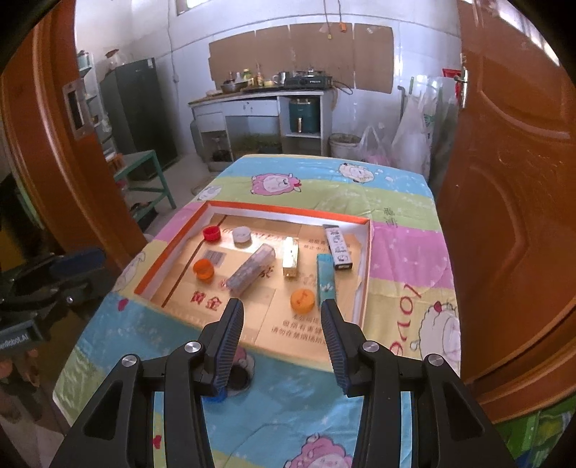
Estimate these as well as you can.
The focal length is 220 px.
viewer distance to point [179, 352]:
7.1 cm
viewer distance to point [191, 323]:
23.2 cm
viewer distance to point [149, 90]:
171.9 cm
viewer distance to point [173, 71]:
176.0 cm
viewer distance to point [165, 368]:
6.7 cm
